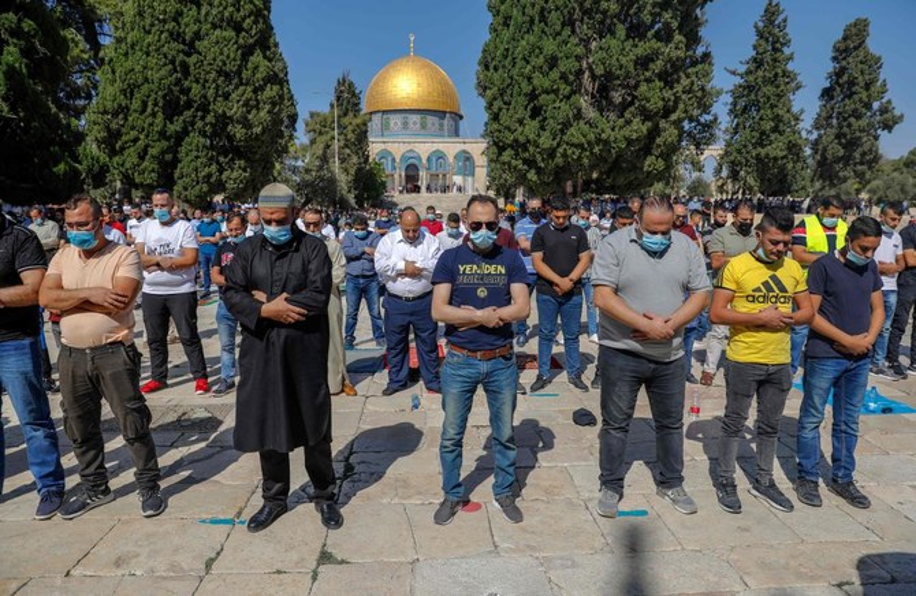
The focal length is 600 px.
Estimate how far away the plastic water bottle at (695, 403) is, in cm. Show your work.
Opposite edges: (695, 389), (695, 420)
Real size ≈ 28.7 cm
Apparent size = 420 - 389 = 31 px
Distance from the camera = focal length * real size / apparent size = 600 * 28.7 / 31 = 555.5 cm
